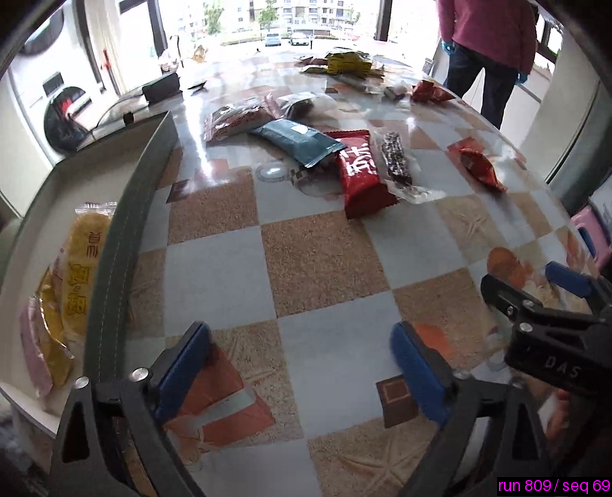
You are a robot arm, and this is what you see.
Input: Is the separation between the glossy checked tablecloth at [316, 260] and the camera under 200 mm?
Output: Yes
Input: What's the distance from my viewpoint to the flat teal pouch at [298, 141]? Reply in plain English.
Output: The picture puts the flat teal pouch at [298, 141] at a depth of 169 mm.
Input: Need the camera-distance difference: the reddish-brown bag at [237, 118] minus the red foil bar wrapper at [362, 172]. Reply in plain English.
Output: The range offset of the reddish-brown bag at [237, 118] beyond the red foil bar wrapper at [362, 172] is 50 mm.
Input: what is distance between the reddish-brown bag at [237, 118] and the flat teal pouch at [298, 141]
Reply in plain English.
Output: The vector from the reddish-brown bag at [237, 118] to the flat teal pouch at [298, 141] has a length of 80 mm.
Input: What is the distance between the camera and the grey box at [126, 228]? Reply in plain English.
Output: The distance between the lens and the grey box at [126, 228] is 123 mm.
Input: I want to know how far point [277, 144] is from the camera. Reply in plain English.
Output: From the viewpoint of this photo, point [277, 144] is 182 mm away.
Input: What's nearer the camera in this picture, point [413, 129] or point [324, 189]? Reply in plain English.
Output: Of point [413, 129] and point [324, 189], the camera is closer to point [324, 189].
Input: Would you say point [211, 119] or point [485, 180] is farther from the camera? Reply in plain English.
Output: Comparing how far point [211, 119] and point [485, 180] are from the camera, the farther is point [211, 119].
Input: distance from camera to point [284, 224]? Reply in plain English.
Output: Point [284, 224] has a depth from the camera of 149 mm.
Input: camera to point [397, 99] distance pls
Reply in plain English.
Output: Seen from the camera, point [397, 99] lies at a depth of 265 mm.
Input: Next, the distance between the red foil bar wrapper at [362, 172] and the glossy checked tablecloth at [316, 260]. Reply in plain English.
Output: distance from the red foil bar wrapper at [362, 172] to the glossy checked tablecloth at [316, 260] is roughly 67 mm
